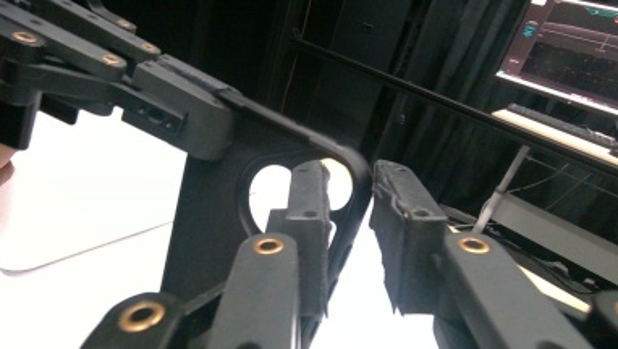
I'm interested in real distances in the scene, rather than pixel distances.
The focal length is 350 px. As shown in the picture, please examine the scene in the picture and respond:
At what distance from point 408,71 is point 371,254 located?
4.268 ft

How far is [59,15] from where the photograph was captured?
14.2cm

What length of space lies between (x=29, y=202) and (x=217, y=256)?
263mm

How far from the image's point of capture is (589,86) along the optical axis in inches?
52.03

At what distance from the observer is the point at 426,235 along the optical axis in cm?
7.2

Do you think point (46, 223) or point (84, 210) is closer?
point (46, 223)

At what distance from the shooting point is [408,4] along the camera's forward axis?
1.43m

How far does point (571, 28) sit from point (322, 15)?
0.98 metres

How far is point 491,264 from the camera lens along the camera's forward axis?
60mm

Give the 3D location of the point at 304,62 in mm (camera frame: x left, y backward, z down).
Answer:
(17, -1546, -497)

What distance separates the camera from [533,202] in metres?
1.75

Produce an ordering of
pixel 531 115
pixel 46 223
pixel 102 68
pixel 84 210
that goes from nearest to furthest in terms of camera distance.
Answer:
1. pixel 102 68
2. pixel 46 223
3. pixel 84 210
4. pixel 531 115

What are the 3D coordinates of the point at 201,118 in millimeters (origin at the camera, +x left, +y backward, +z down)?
(40, -131, -21)

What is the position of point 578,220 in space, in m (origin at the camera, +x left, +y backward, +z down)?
(-1.319, -1.679, 0.226)

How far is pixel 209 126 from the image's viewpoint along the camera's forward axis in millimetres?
132

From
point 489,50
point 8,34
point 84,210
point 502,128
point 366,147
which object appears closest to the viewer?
point 8,34

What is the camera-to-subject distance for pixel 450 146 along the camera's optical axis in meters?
2.09

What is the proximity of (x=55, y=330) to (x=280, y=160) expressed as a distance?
0.21m

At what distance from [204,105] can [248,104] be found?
0.67 inches

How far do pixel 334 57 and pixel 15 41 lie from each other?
1.32 m

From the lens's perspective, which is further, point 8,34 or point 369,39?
point 369,39

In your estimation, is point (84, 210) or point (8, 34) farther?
point (84, 210)

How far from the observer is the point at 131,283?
0.28 m
